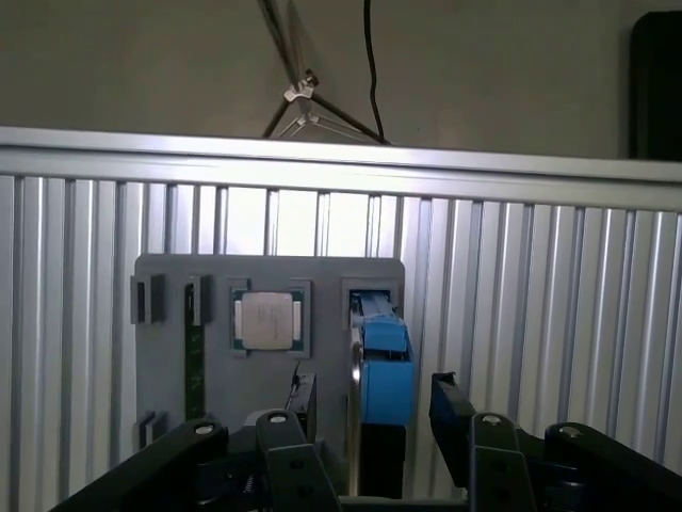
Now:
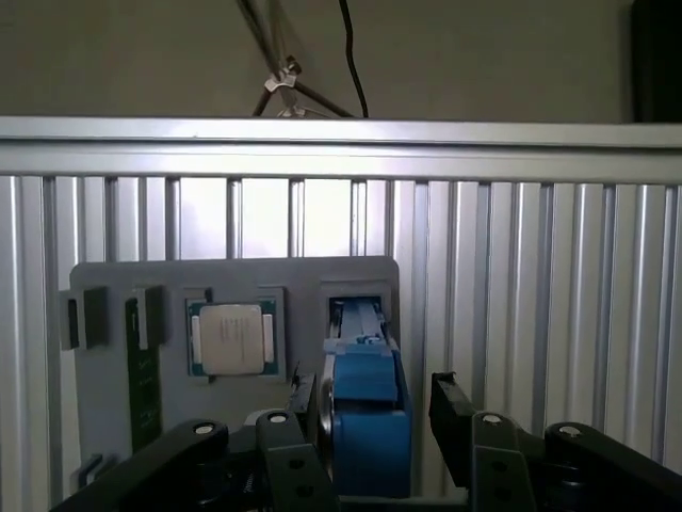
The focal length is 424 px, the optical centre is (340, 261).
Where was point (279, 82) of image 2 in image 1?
[298, 93]
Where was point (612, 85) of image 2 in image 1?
[611, 107]
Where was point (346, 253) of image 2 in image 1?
[362, 254]
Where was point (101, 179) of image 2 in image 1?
[163, 185]
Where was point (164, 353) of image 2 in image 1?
[209, 329]
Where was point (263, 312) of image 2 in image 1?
[294, 299]
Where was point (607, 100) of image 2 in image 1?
[606, 121]
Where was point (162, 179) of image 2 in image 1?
[213, 188]
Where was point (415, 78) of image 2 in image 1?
[424, 92]
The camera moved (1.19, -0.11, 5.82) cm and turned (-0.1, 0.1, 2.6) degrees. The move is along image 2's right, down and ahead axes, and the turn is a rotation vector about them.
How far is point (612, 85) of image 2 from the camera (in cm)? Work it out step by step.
In image 1: (611, 107)
Lens distortion: small
Corrected for the turn = (611, 107) rotated by (0.1, -0.1, -2.6) degrees = (603, 94)
Shift in x = 603 - 612 = -9 px, too small to triangulate
Depth: about 104.2 cm
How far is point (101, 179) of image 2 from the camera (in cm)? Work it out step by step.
In image 1: (163, 185)
Lens distortion: small
Corrected for the turn = (163, 185) rotated by (0.1, -0.1, -2.6) degrees = (159, 192)
Shift in x = 159 - 101 = 58 px
Pixels from centre = 159 - 340 = -181 px
Depth = (focal length * move right - pixels from centre * move ahead) / shift = (424 * 1.19 - (-181) * 5.82) / 58 = (504.56 - (-1053.42)) / 58 = 1557.98 / 58 = 26.9 cm
